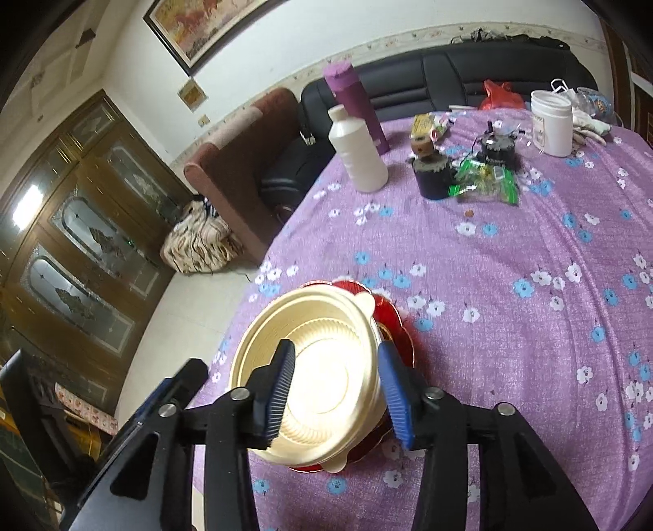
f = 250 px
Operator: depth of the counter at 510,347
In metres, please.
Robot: around 0.19 metres
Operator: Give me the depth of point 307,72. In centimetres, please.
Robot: around 129 centimetres
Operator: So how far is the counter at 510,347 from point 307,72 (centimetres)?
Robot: around 188 centimetres
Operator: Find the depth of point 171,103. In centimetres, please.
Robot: around 165 centimetres
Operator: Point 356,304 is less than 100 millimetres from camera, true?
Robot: nope
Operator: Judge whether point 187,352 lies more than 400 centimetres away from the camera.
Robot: nope
